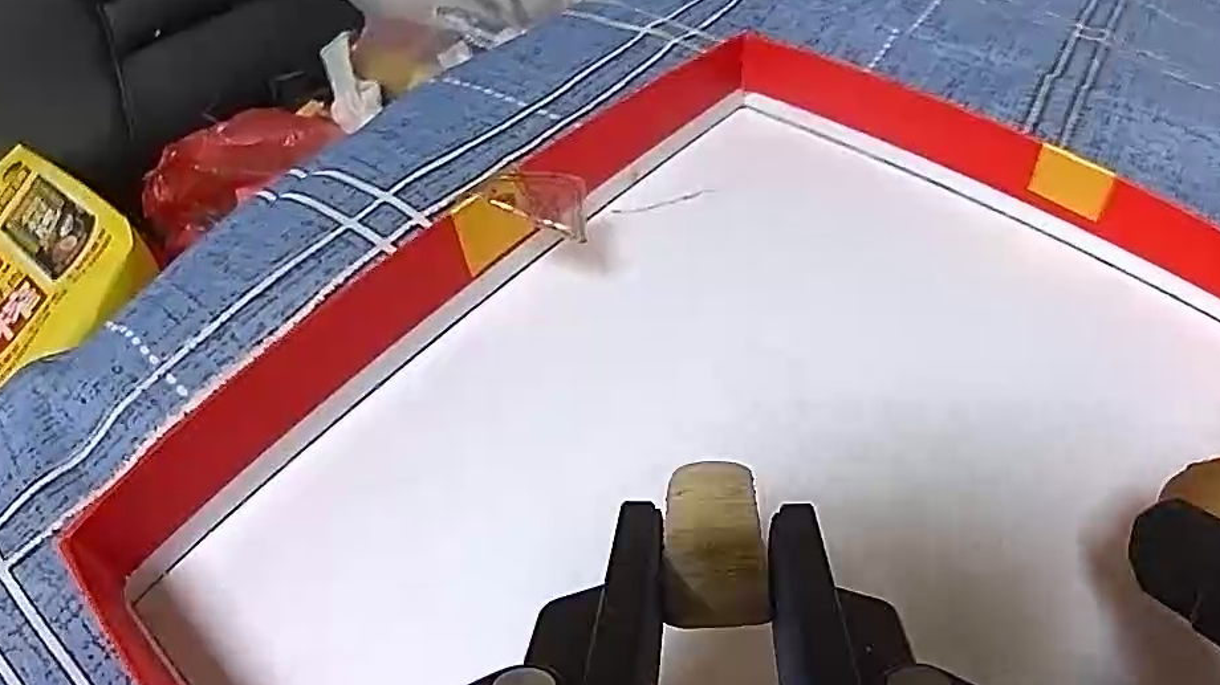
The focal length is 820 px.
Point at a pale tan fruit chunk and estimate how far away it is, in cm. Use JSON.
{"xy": [715, 543], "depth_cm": 11.2}
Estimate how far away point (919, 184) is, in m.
0.26
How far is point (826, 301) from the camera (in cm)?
22.1
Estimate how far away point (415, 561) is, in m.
0.16
